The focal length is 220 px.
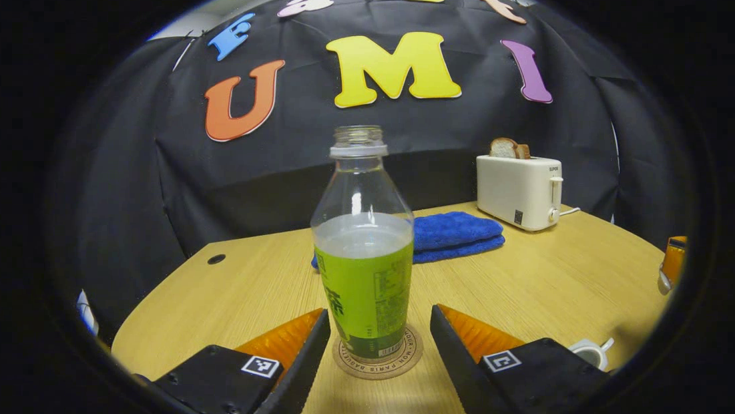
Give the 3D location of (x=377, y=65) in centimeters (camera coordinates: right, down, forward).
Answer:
(2.2, -42.1, 44.2)

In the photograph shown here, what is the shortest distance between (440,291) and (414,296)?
1.28 inches

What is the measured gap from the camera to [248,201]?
0.526 meters

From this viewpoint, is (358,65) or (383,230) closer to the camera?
(383,230)

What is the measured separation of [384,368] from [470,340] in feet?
0.316

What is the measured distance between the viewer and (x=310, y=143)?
50.0cm

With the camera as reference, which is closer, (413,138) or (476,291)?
(476,291)

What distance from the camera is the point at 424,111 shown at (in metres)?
0.481

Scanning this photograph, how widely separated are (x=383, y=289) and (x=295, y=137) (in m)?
0.502

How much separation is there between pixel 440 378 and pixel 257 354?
142 mm

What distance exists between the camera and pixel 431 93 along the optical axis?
46.5cm

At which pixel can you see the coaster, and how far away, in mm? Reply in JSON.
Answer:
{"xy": [380, 369], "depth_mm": 129}

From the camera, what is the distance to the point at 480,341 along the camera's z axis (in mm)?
79

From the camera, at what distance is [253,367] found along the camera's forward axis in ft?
0.180

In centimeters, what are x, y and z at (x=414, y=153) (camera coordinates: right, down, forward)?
(11.3, -15.1, 50.1)

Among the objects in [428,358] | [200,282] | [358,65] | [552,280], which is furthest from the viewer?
[358,65]

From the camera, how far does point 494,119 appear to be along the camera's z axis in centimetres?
49.0

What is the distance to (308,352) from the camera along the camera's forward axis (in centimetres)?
8.4
